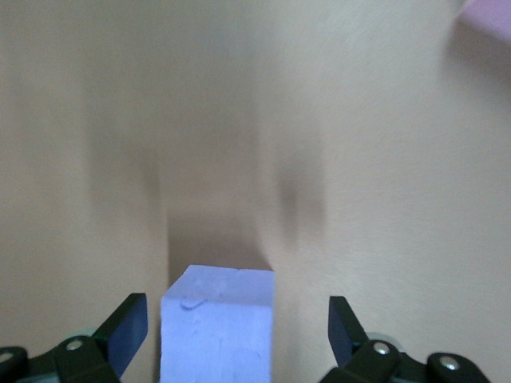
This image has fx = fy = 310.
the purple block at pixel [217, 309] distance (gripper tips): 0.4 inches
